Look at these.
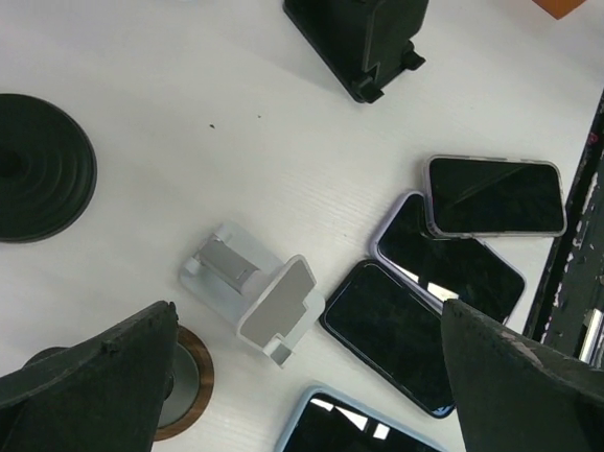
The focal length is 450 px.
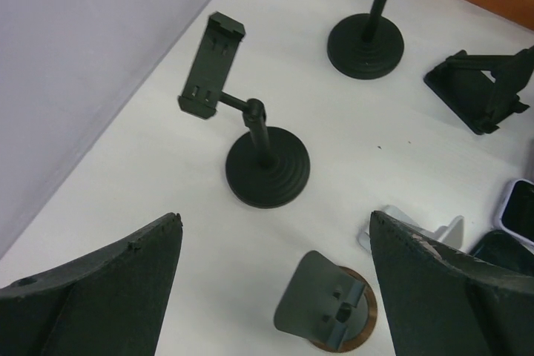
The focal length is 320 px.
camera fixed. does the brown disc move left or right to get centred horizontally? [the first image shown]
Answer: right
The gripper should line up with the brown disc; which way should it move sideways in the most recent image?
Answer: right
